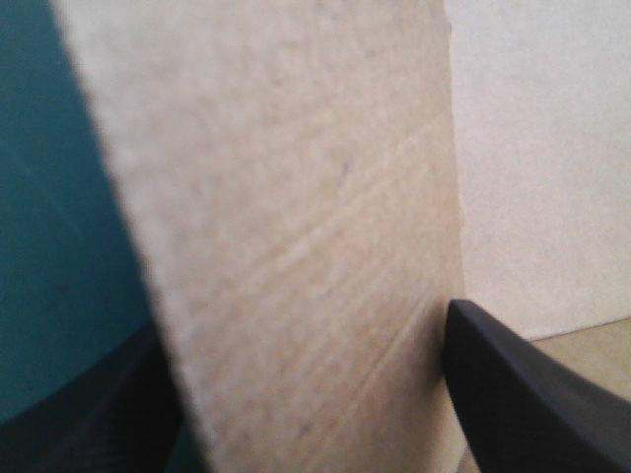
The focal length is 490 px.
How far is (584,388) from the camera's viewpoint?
7.8 cm

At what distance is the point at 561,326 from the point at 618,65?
0.312 ft

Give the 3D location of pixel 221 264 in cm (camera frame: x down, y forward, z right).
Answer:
(0.7, 6.1, -1.1)

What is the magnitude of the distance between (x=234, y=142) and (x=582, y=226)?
6.24 inches

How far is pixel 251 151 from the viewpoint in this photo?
0.211 feet

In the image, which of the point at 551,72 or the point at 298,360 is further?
the point at 551,72

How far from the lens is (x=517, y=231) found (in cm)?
17.6

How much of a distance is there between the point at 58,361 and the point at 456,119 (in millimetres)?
158

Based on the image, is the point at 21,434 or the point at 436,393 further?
the point at 436,393

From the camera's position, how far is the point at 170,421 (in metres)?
0.104

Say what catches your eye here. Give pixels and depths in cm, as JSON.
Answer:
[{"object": "upright board wall", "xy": [295, 197], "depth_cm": 7.2}]

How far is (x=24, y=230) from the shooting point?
15.7 cm

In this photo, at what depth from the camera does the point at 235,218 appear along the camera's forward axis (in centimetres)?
6.2

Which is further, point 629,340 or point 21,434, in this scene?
point 629,340

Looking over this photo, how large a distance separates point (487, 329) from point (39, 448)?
0.079 meters

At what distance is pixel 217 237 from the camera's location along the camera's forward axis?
0.060 metres

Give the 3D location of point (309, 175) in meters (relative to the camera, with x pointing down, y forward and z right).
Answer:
(-0.006, 0.075, 0.000)

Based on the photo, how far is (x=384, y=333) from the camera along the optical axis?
97 millimetres
